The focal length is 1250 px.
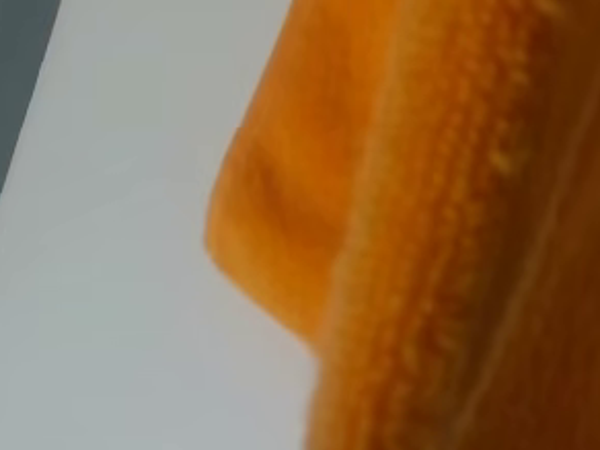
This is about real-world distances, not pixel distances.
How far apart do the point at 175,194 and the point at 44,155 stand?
64 millimetres

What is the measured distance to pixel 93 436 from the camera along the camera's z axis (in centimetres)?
39.4

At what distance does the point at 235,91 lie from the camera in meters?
0.360

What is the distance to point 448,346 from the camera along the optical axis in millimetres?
96

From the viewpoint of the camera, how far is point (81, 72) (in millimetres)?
404

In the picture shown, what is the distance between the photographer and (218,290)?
361 millimetres

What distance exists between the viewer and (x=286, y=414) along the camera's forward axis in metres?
0.343

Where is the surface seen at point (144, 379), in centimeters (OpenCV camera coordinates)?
(-4.7, 4.7, 38.0)

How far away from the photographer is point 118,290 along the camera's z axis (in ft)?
1.275

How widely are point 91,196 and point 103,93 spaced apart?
0.108 feet

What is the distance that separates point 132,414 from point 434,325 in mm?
297

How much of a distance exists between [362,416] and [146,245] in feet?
0.949

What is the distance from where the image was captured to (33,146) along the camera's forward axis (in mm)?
418

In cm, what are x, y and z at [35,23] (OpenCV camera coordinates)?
(-11.8, -9.0, 55.8)

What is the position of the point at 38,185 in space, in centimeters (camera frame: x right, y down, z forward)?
(-8.7, -1.3, 41.6)

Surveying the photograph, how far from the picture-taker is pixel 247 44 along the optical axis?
357 mm

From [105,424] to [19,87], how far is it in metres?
0.230
